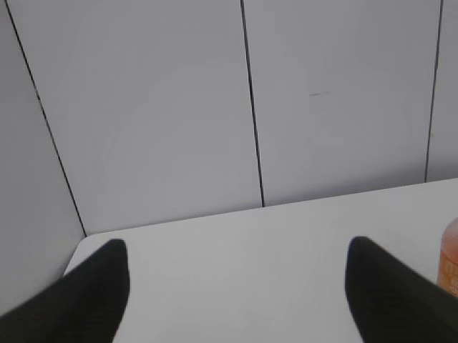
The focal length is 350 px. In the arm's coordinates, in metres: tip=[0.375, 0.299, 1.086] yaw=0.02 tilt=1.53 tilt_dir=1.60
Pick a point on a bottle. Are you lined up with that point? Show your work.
Bottle: at (449, 261)
Spot straight below the gripper: below the picture
Error right in the picture ≈ 0.191 m
Error up in the picture ≈ 0.176 m
Picture right, in the arm's axes = (cos(yaw), sin(yaw)) = (cos(0.02), sin(0.02)) = (1.000, 0.020)
Picture up, in the arm's axes = (-sin(yaw), cos(yaw)) = (-0.020, 1.000)
Move = error right × picture right + error up × picture up = 0.191 × (1.000, 0.020) + 0.176 × (-0.020, 1.000) = (0.187, 0.180) m
Goal = tip + move = (0.375, 0.299) + (0.187, 0.180) = (0.562, 0.479) m
Length of the move = √(0.187² + 0.180²) = 0.260 m
Lined up (within 0.02 m)? 0.260 ≥ 0.02, so no
